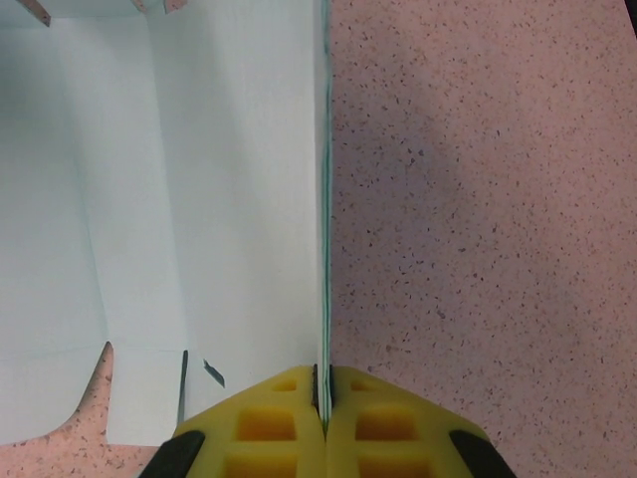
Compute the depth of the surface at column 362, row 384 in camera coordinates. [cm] Roughly 8.0 cm.
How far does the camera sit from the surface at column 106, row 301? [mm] Roughly 191 mm.
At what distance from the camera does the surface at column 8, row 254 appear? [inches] Roughly 6.9 in.
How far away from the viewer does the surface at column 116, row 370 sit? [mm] Roughly 194 mm.
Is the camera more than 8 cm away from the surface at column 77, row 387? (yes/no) Yes.
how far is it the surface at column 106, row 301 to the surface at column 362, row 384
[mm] Roughly 159 mm.
